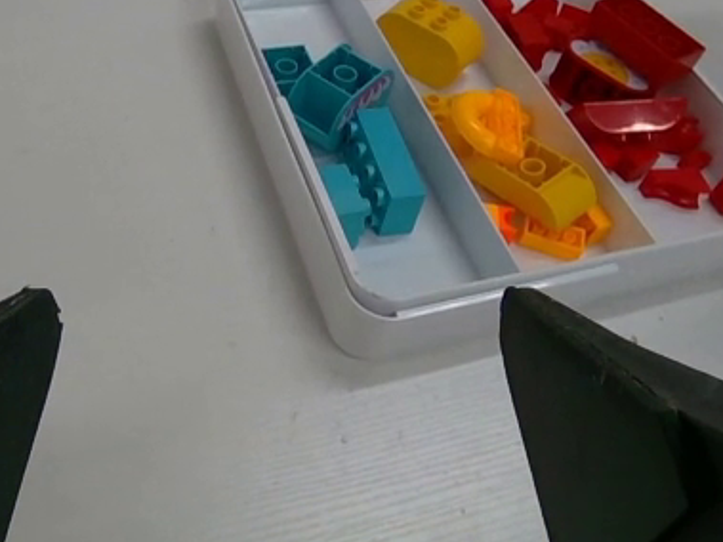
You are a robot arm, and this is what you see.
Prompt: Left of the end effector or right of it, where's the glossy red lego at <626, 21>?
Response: Right

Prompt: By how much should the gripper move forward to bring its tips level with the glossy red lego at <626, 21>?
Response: Roughly 29.7 cm

